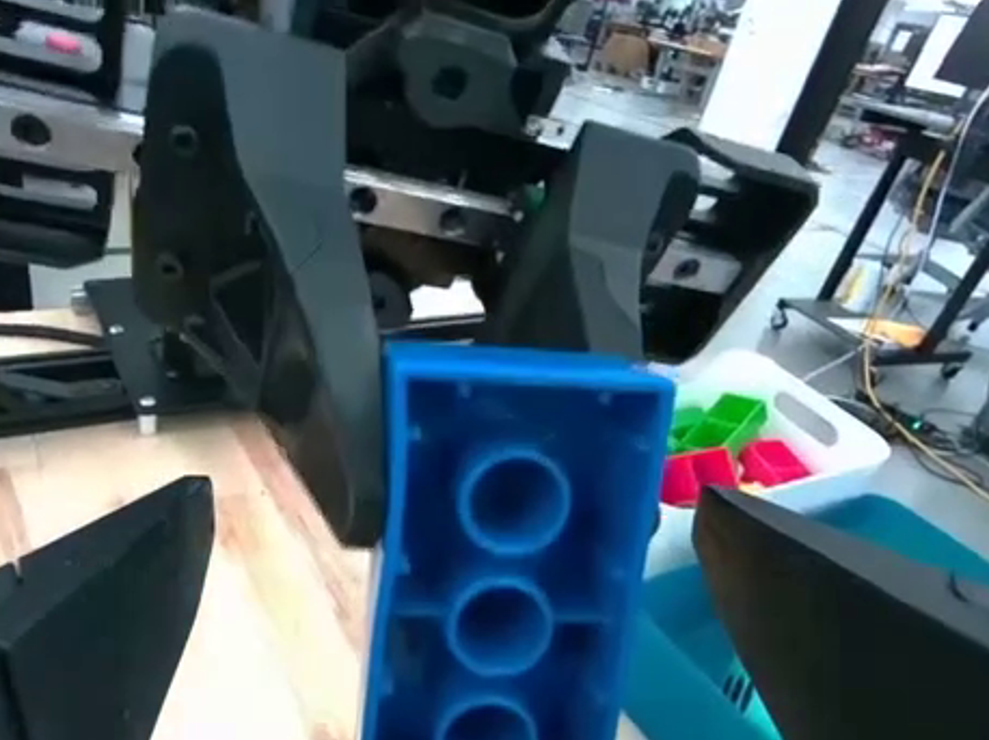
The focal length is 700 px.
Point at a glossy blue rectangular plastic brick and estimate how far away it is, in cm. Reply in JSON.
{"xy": [527, 430], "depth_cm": 8.0}
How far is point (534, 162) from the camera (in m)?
0.15
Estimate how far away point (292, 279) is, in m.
0.10
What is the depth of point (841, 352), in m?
3.10
